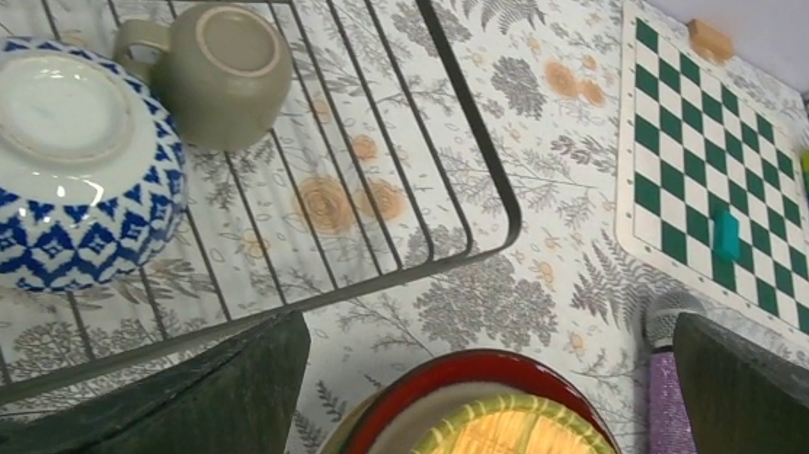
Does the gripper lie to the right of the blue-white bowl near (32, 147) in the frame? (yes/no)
Yes
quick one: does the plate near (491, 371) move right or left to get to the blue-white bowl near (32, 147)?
Left
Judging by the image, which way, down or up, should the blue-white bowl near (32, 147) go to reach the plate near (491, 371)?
Down
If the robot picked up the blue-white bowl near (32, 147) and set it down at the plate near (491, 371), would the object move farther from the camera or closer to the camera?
Farther
